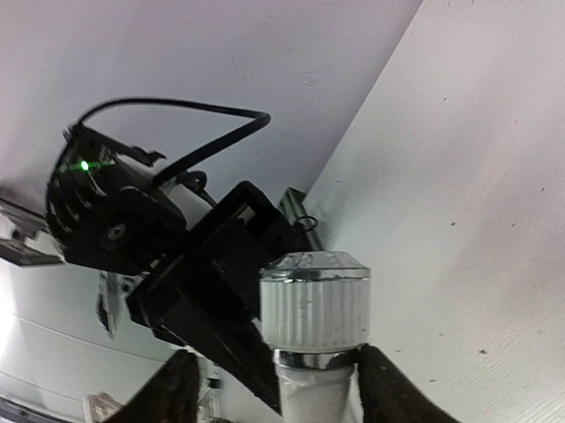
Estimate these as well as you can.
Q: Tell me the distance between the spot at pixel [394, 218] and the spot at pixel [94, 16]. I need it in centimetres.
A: approximately 63.7 centimetres
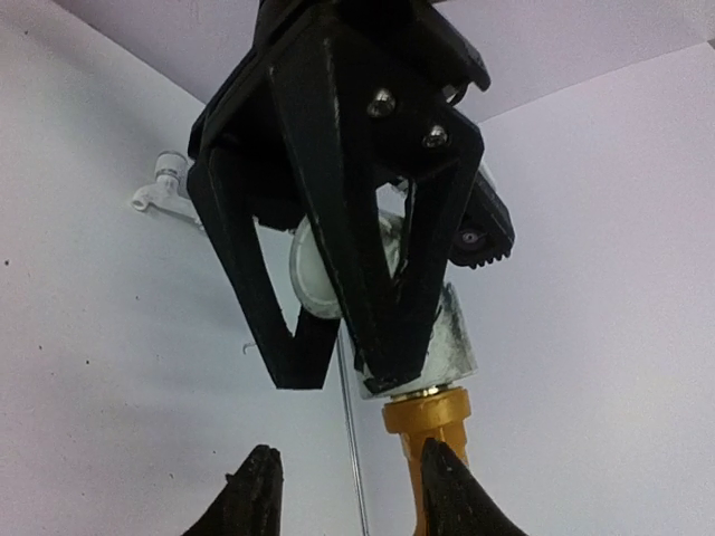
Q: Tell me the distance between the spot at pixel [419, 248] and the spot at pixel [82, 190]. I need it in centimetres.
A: approximately 37.9 centimetres
